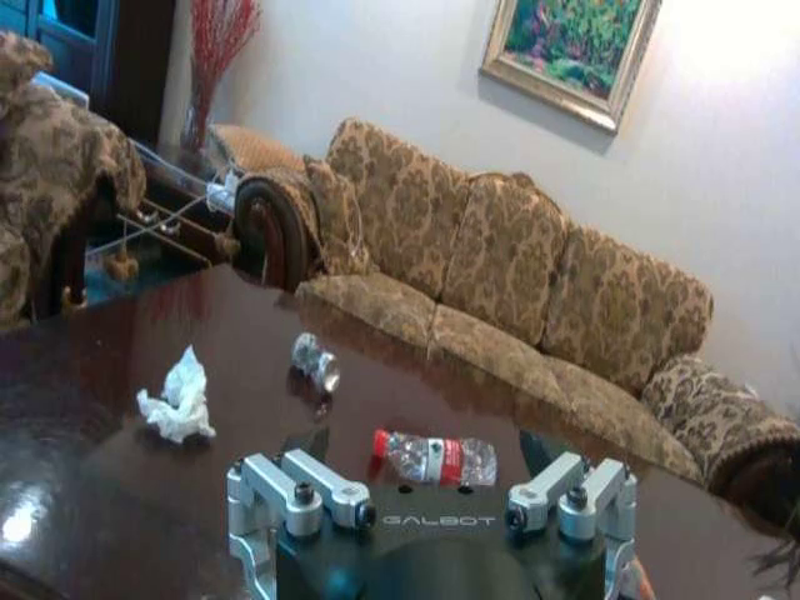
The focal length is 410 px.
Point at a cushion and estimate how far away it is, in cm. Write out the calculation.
Position in the image: (626, 311)
Edge pixels: (556, 286), (694, 349)
Size in the image = √((694 − 556)² + (349 − 286)²) = 152 px
Physical size ≈ 69.5 cm
Depth = focal length × physical size ÷ size in the image = 410 × 69.5 ÷ 152 = 187.5 cm
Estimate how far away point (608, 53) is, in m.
2.11
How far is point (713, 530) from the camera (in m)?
0.90
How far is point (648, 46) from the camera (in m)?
2.08
